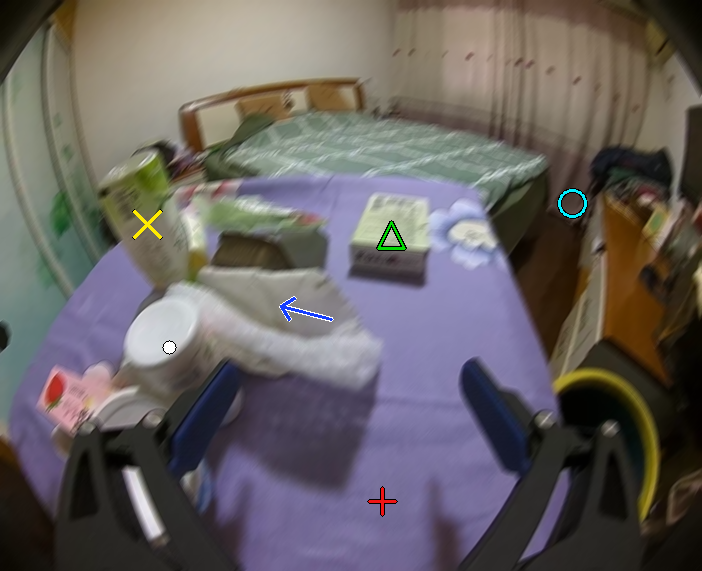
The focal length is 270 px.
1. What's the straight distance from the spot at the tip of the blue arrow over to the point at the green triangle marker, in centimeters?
13.2
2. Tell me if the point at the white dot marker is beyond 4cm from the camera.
yes
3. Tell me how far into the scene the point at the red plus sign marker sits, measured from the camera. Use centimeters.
11.5
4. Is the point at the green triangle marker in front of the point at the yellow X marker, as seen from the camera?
no
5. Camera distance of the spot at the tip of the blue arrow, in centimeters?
18.6
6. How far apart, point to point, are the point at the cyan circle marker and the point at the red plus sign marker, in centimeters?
291.4
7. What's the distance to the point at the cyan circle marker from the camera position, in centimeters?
184.2
